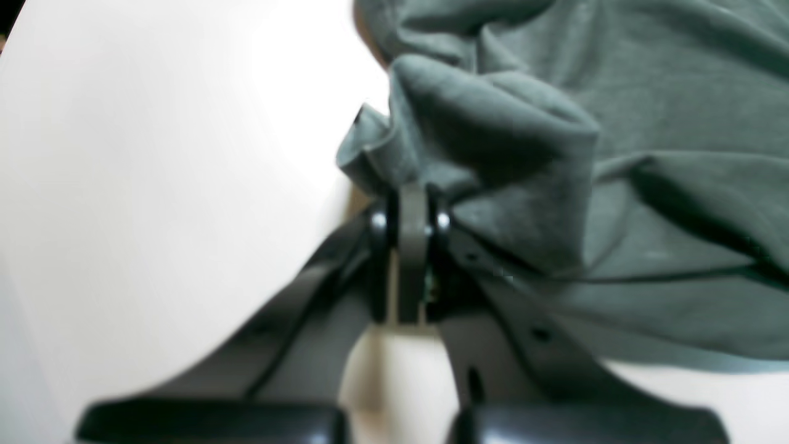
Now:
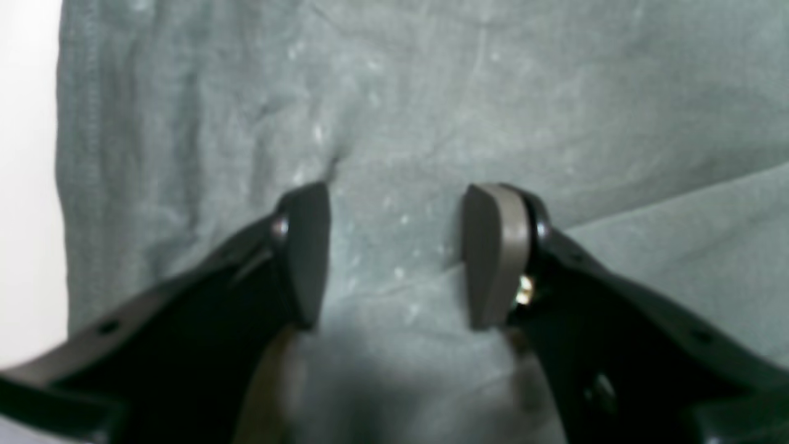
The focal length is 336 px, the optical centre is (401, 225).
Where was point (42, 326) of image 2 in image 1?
[175, 344]
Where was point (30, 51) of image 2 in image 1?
[224, 160]
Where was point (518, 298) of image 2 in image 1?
moved
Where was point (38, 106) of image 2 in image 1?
[220, 192]
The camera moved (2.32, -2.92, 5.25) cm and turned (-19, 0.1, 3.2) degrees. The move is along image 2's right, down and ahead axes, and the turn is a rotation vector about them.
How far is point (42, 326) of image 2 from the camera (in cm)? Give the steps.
In image 1: (175, 344)
Lens distortion: too large to triangulate
Estimated depth: about 12.0 cm
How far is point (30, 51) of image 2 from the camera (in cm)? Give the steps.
In image 1: (224, 160)
Lens distortion: too large to triangulate
Estimated depth: about 10.7 cm
